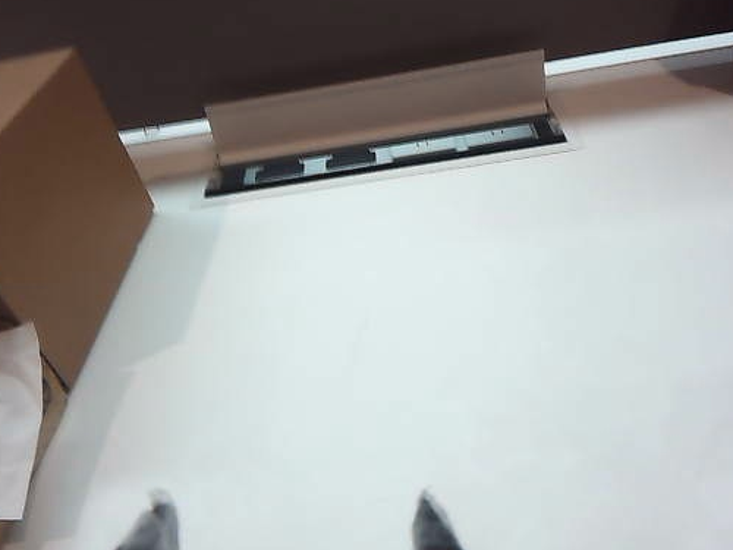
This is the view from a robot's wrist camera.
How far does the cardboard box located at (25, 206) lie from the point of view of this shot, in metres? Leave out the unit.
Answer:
0.477
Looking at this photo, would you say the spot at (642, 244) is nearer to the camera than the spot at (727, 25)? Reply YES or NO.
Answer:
YES
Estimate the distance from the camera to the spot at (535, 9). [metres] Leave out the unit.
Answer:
0.693
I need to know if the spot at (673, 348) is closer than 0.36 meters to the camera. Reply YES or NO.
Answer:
NO
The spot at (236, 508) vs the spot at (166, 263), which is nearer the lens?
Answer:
spot at (236, 508)
